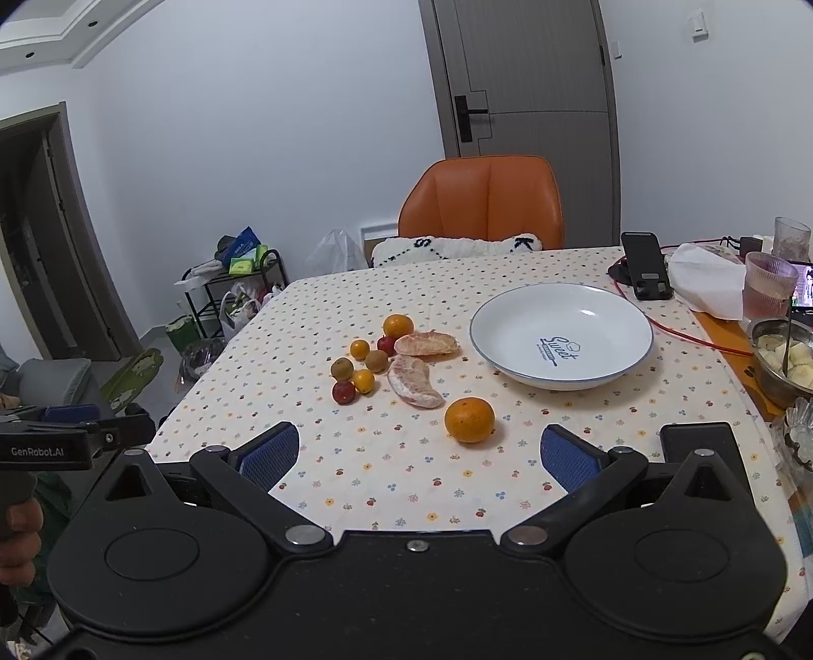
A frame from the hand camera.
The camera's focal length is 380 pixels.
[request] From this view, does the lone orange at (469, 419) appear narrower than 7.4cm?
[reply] Yes
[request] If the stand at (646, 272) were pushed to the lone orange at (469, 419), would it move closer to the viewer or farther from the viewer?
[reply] Closer
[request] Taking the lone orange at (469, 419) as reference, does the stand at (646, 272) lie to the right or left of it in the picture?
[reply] Right
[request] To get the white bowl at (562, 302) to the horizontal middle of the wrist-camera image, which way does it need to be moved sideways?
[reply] Left
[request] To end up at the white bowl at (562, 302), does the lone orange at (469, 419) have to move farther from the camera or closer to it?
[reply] Farther
